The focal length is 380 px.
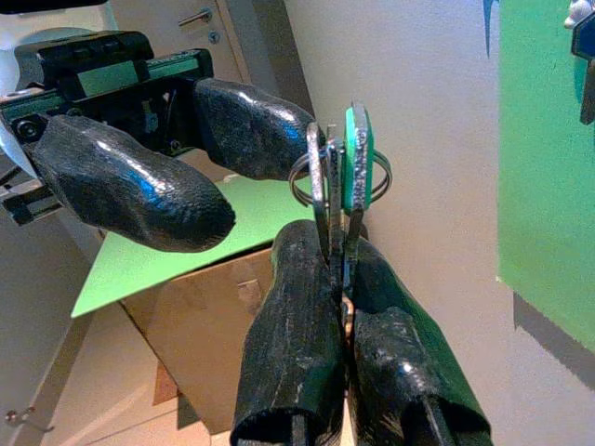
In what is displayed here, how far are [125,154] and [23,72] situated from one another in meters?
0.074

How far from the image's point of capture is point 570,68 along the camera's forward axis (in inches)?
7.71

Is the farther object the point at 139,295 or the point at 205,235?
the point at 139,295

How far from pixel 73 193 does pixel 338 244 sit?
0.071m

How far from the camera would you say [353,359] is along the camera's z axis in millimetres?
65

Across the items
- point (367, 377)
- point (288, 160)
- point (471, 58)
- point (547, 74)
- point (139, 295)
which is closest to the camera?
point (367, 377)

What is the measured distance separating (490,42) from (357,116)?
25.4 centimetres

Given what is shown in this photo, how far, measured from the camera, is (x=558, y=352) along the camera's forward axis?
30.7 cm

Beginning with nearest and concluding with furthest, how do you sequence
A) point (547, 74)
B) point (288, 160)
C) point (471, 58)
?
point (288, 160) → point (547, 74) → point (471, 58)

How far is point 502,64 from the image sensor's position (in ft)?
0.800

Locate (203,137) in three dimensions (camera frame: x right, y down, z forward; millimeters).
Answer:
(-35, -31, 141)

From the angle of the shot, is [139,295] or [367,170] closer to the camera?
[367,170]

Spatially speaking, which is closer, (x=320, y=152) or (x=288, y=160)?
(x=320, y=152)

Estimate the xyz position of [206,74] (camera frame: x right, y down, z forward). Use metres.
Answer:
(-0.037, -0.061, 0.156)

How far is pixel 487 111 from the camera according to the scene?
0.951 feet

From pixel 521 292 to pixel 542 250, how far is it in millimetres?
57

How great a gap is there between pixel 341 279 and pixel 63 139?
3.19 inches

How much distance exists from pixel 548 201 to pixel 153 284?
726mm

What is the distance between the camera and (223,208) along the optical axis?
7.9 centimetres

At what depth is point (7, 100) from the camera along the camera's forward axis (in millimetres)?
115

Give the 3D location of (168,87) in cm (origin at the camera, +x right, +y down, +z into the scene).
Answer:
(-5.0, -5.2, 14.6)

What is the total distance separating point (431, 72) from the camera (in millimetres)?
351

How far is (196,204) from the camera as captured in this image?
78mm
